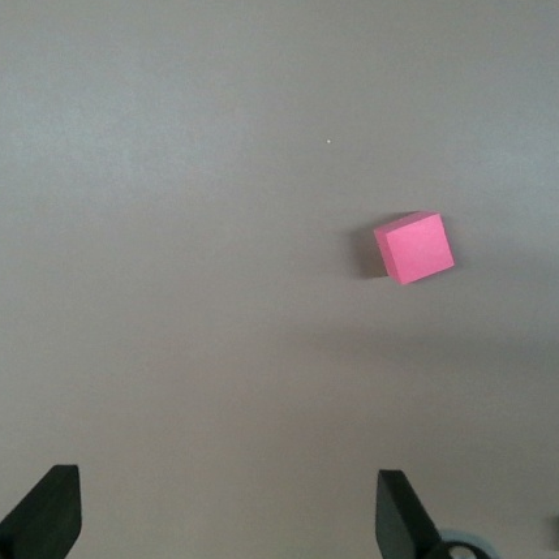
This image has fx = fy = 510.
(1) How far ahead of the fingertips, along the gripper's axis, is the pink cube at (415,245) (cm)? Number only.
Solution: 37.6
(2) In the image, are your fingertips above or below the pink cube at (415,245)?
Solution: below
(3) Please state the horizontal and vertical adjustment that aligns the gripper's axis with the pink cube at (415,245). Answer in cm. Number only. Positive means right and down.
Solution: (17.2, -9.4)
